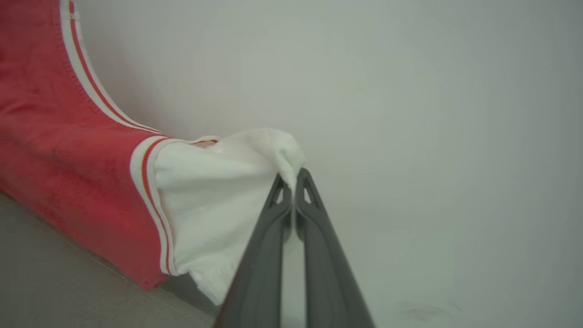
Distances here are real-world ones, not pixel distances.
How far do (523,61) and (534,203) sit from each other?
0.610 feet

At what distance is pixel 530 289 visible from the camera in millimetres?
312

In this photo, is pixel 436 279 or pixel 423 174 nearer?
pixel 423 174

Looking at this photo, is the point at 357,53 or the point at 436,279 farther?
the point at 436,279

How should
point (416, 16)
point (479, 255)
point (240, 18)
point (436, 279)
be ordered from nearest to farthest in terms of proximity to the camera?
point (416, 16)
point (240, 18)
point (479, 255)
point (436, 279)

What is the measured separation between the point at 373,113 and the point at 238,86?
154mm

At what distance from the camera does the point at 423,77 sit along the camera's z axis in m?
0.22

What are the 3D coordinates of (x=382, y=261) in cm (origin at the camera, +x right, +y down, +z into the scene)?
(14.0, 15.2, 33.4)

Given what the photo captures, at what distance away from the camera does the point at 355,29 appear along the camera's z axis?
21.1 cm

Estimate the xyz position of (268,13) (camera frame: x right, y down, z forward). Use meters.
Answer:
(-0.022, -0.148, 0.218)

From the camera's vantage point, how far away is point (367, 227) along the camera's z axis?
31.1 cm

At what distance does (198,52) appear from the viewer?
245mm

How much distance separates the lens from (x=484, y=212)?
271 millimetres

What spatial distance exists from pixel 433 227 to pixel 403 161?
0.365ft

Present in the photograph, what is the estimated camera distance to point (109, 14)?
0.793ft

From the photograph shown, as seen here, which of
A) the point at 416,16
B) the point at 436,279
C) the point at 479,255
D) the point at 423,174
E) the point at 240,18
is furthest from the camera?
the point at 436,279

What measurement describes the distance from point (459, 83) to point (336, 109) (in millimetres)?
123

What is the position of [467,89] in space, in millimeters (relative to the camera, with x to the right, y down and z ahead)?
(178, -73, 216)

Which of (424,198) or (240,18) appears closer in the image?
(240,18)

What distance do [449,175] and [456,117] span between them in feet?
0.23

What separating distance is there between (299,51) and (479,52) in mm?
171

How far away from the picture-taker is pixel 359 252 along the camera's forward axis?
334 millimetres

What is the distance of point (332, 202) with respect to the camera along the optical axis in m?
0.30
